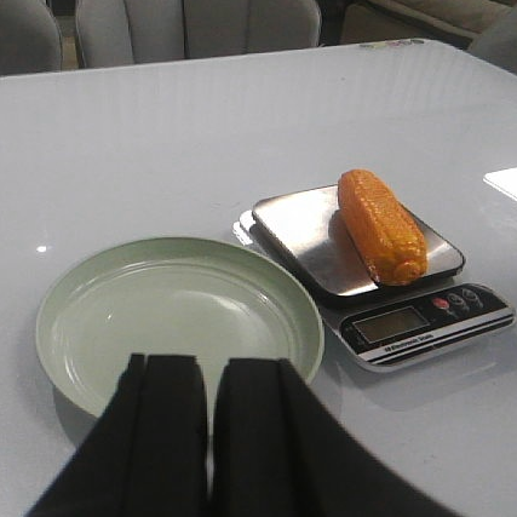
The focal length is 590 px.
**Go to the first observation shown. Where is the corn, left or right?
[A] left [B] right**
B

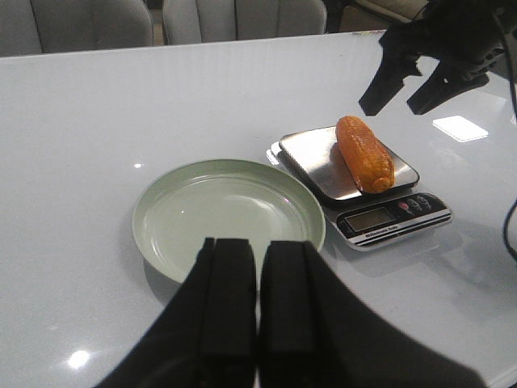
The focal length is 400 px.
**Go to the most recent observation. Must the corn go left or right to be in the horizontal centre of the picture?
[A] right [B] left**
B

